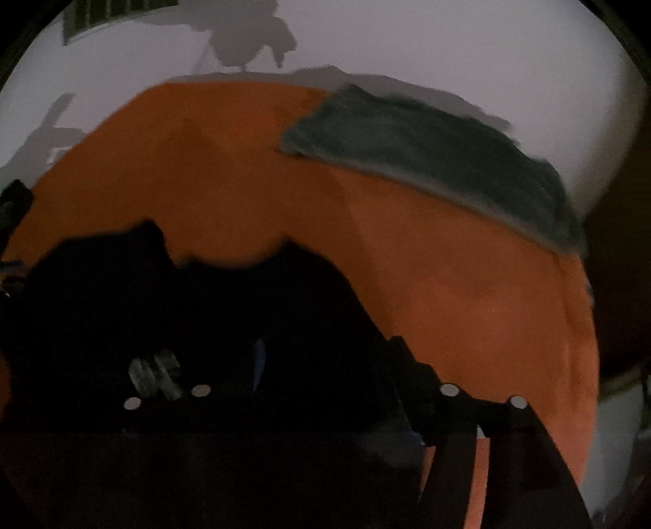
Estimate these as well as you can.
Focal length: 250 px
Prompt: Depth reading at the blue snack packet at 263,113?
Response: No blue snack packet in view, so I can't say.

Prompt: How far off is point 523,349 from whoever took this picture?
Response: Maybe 19.1 centimeters.

